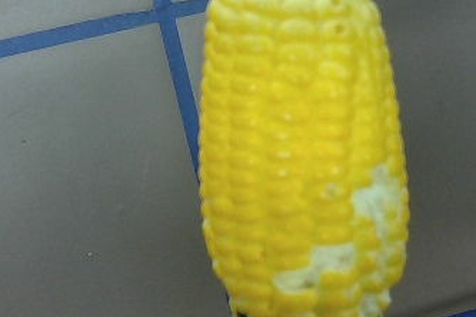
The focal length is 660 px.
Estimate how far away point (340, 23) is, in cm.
12.7
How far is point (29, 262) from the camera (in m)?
0.409
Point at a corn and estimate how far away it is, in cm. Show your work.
Pixel: (302, 163)
Endpoints: (201, 143), (400, 134)
Span in pixels = √((400 - 201)² + (143 - 134)²) = 199 px
True span ≈ 4.0 cm
Depth = focal length × true span / span in pixels = 660 × 4.0 / 199 = 13.3 cm
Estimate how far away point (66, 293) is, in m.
0.413
